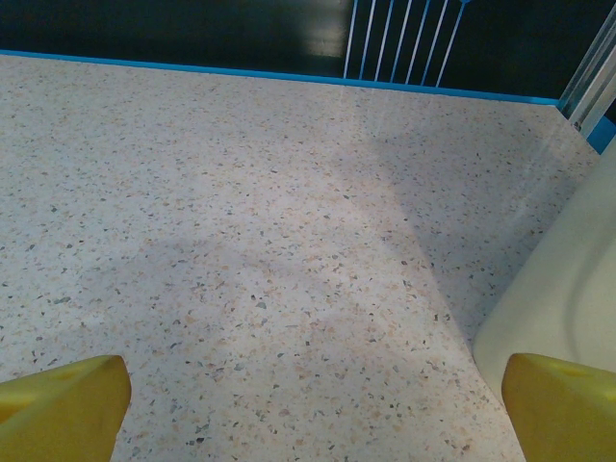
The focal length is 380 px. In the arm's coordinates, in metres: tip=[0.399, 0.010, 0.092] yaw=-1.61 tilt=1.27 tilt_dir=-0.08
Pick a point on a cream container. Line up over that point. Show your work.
Cream container: pixel (558, 308)
Going straight down, the gripper lands: below the picture
Offset right in the picture ≈ 0.091 m
Offset up in the picture ≈ 0.035 m
Picture right, in the arm's axes = (cos(yaw), sin(yaw)) = (cos(-1.61), sin(-1.61)) = (-0.039, -0.999)
Picture up, in the arm's axes = (-sin(yaw), cos(yaw)) = (0.999, -0.039)
Move = offset right × picture right + offset up × picture up = 0.091 × (-0.039, -0.999) + 0.035 × (0.999, -0.039) = (0.031, -0.092) m
Goal = tip + move = (0.399, 0.010) + (0.031, -0.092) = (0.430, -0.082) m
Length of the move = √(0.031² + (-0.092)²) = 0.097 m
Already lined up (within 0.02 m)? 0.097 ≥ 0.02, so no
